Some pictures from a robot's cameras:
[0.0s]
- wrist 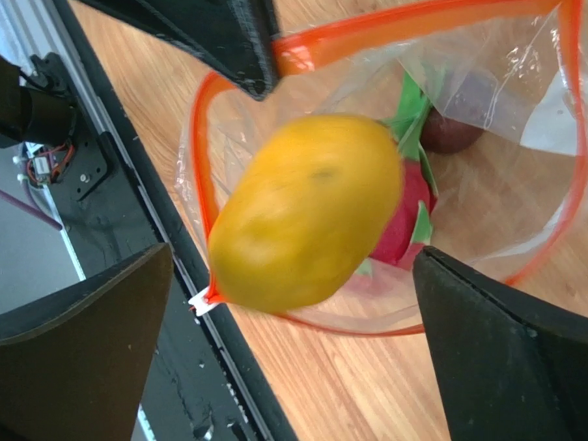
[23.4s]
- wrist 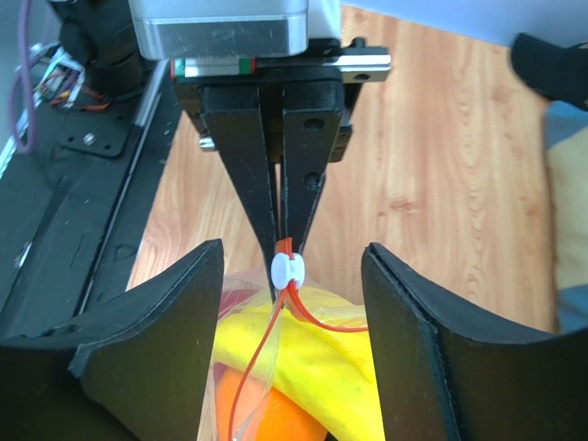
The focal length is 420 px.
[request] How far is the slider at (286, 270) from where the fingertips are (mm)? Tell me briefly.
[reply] That's about 43 mm.
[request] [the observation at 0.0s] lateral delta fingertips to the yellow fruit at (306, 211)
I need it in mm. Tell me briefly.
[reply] About 5 mm right.
